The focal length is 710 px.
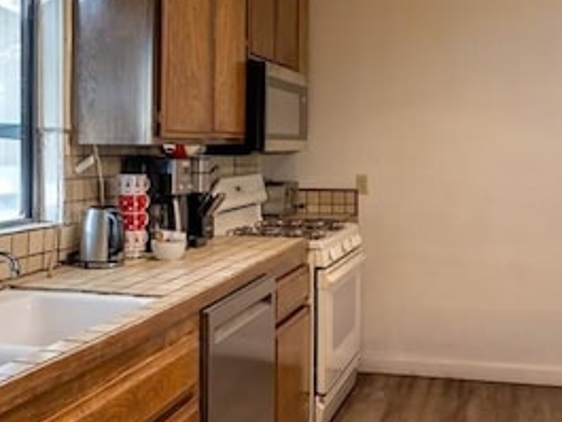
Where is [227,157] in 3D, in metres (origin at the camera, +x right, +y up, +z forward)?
(-0.27, 0.27, 3.60)

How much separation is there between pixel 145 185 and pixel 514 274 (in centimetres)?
223

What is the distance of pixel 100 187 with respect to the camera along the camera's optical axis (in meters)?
2.57

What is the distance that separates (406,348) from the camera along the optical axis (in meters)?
4.02

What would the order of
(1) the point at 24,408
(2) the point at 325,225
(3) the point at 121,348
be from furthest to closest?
(2) the point at 325,225 > (3) the point at 121,348 > (1) the point at 24,408

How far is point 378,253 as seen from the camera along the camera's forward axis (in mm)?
4024

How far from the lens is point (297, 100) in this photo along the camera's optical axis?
12.0 ft

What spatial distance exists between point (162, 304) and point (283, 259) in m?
0.95

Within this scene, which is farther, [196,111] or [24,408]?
[196,111]

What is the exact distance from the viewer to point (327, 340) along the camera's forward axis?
10.1 ft

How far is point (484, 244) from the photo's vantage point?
152 inches

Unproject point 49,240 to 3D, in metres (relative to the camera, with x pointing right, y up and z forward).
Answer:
(-0.74, -0.09, 2.27)

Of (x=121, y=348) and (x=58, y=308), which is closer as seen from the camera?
(x=121, y=348)

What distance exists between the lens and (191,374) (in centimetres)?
189

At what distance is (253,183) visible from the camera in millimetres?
3649

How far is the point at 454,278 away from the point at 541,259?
46cm

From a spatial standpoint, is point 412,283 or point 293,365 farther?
point 412,283

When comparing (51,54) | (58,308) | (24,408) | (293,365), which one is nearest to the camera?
(24,408)

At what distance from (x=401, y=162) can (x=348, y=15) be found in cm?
88

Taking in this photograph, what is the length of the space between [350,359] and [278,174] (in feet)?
3.82

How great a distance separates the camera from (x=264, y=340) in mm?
2396

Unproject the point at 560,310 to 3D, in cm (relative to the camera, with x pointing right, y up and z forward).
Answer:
(147, -52, 379)

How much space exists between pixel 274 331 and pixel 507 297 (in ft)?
5.97
